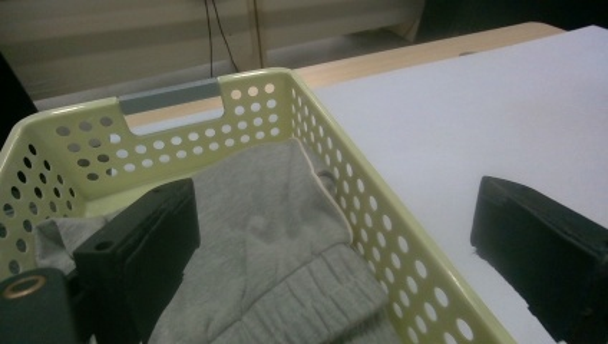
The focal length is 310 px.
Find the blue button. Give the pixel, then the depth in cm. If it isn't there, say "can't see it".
can't see it
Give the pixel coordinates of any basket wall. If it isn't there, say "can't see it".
x=387, y=221
